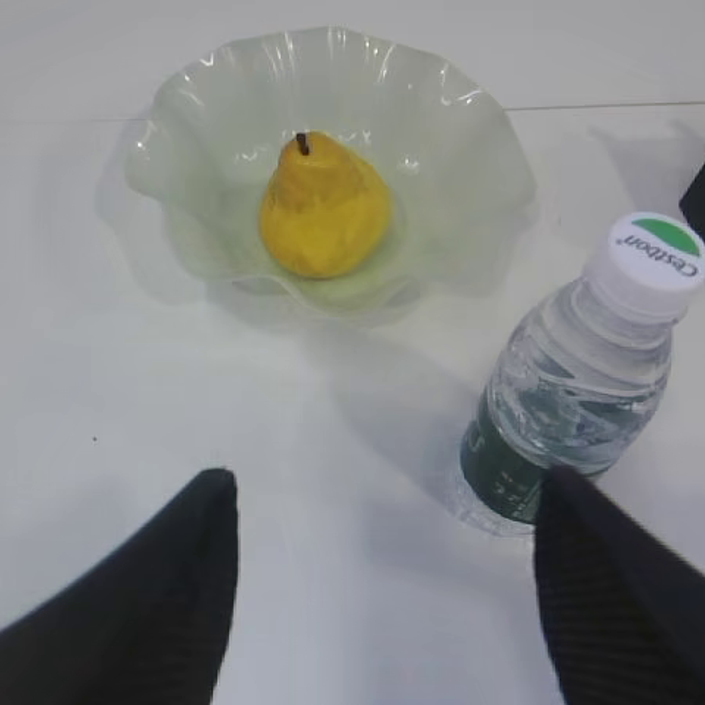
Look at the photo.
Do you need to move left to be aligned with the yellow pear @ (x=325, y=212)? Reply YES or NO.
YES
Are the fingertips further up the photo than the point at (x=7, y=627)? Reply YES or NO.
YES.
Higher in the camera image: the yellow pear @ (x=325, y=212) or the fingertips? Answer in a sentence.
In the camera image, the yellow pear @ (x=325, y=212) appears higher than the fingertips.
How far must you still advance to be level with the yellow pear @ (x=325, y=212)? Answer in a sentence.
To be level with the yellow pear @ (x=325, y=212), the gripper must still advance 10.4 in.
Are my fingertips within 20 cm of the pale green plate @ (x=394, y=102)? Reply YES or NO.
NO
